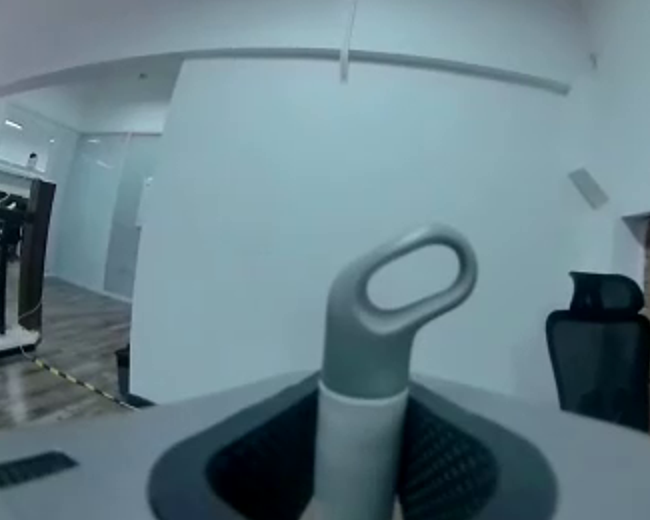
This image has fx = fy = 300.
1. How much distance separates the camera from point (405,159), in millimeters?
Close to 1334 millimeters.
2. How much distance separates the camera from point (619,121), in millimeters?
Close to 964 millimeters.
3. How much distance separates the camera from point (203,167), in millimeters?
Close to 1515 millimeters.
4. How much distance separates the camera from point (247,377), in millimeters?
Close to 1471 millimeters.
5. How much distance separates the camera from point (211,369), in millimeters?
Close to 1506 millimeters.
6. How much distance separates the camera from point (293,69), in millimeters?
Close to 1429 millimeters.
